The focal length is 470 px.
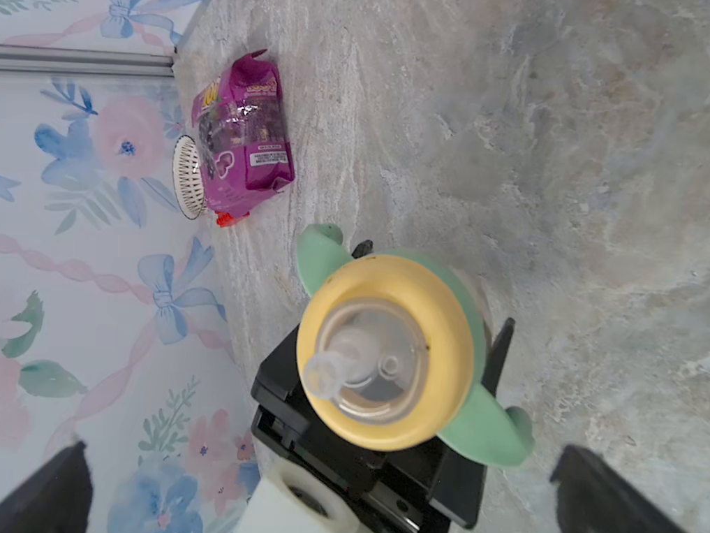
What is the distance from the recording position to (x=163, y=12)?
69.4 centimetres

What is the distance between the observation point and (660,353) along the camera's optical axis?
0.294 metres

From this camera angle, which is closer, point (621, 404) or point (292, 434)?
point (292, 434)

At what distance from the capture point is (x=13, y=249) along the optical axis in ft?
2.175

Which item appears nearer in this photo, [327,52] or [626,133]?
[626,133]

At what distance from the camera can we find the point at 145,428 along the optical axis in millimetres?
739

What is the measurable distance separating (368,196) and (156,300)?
48.1 cm

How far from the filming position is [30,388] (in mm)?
655

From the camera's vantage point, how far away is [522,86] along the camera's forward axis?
32.1 centimetres

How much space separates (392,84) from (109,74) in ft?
1.981

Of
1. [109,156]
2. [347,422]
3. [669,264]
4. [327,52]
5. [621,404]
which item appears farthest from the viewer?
[109,156]

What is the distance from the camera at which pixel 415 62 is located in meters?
0.385

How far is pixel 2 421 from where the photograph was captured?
2.071ft

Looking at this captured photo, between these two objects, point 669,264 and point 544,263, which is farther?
point 544,263

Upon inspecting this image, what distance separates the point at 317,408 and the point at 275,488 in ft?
0.087

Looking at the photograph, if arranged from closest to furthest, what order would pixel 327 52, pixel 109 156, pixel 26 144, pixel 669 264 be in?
pixel 669 264, pixel 327 52, pixel 26 144, pixel 109 156

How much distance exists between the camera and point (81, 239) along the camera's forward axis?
0.719 m

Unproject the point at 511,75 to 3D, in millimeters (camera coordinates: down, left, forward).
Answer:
(-128, -110, 325)

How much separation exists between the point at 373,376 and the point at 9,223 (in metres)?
0.735

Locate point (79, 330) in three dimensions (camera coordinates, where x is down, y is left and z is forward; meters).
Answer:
(0.086, 0.415, 0.702)

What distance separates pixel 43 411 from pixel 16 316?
13.0 centimetres

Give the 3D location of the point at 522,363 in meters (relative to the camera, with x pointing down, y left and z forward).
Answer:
(0.065, -0.123, 0.367)

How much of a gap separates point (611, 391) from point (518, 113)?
0.182 m
